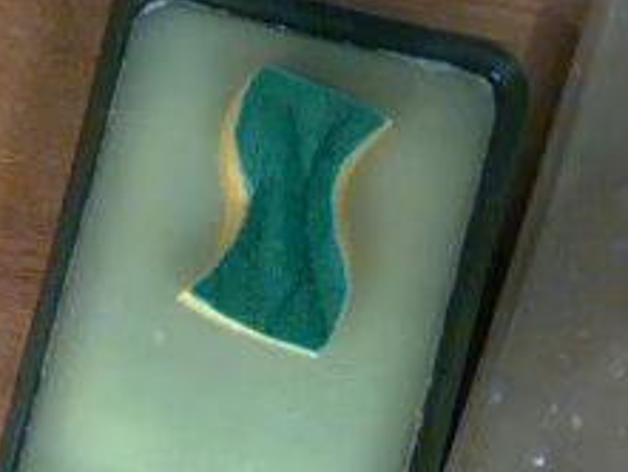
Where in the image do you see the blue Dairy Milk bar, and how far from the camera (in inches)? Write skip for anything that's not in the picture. skip
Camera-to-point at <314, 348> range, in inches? 16.3 in.
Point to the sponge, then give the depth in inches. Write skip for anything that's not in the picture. <288, 214>, 16.7 in
